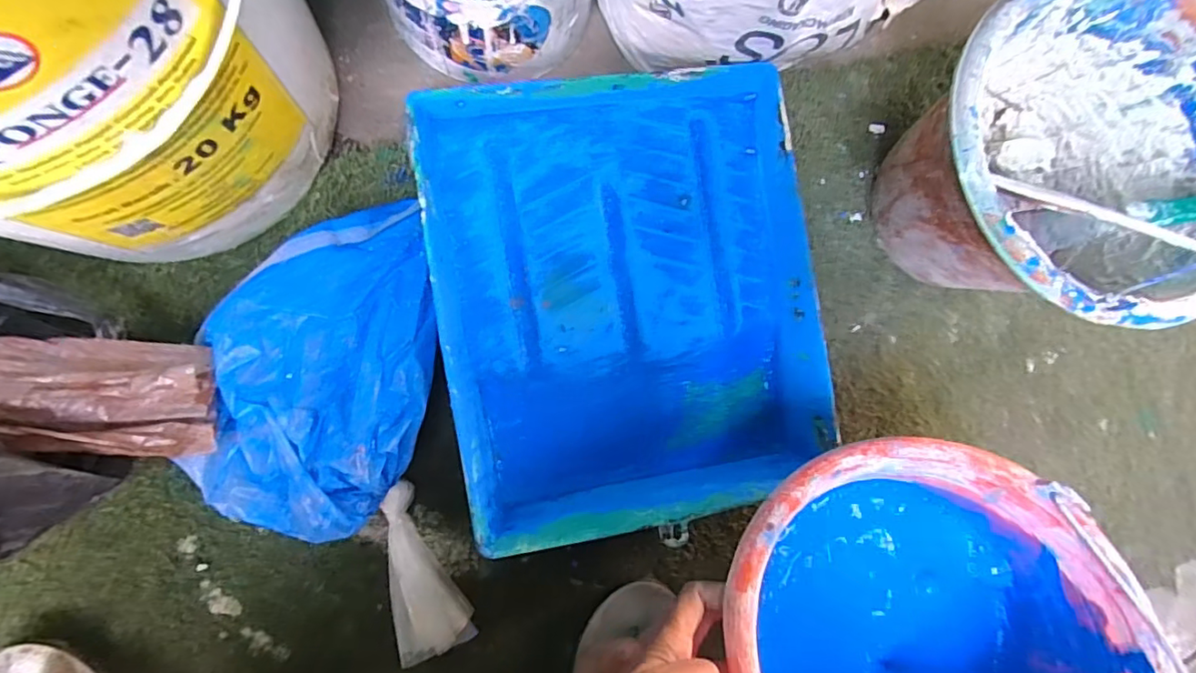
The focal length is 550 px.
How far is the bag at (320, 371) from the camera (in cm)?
40.7
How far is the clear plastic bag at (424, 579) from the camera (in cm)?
43.3
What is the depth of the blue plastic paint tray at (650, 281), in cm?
44.3
